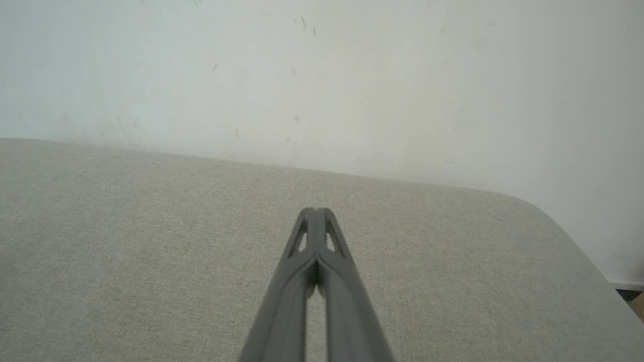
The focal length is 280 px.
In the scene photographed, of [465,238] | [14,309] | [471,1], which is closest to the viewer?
[14,309]

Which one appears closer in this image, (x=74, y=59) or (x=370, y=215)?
(x=370, y=215)

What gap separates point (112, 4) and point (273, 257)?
0.52 metres

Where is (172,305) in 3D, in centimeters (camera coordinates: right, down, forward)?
(-12.5, 10.4, 22.6)

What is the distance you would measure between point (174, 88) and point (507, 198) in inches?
24.53

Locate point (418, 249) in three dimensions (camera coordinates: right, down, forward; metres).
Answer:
(0.106, 0.077, 0.312)

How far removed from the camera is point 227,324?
8.62 inches

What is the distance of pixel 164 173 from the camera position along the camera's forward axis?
1.299 feet

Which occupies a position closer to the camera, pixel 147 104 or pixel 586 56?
pixel 586 56

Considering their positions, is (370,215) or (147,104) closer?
(370,215)

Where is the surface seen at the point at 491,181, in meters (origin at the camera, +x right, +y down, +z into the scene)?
(0.335, 0.000, 0.552)

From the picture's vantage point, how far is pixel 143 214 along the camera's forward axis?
0.31 m

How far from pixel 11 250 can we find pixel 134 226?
11.1 centimetres

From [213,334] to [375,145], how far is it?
0.42 m

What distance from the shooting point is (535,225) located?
391 millimetres

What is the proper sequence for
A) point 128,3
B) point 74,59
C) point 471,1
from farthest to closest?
point 74,59 > point 128,3 > point 471,1

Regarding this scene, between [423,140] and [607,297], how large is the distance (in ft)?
1.08

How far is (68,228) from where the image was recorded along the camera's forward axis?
281 mm

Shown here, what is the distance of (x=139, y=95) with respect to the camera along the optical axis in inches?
21.10

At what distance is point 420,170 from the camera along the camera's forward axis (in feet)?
1.83

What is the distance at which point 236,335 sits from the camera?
21.3cm

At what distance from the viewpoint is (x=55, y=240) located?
0.27 meters

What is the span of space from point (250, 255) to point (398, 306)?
0.15 metres
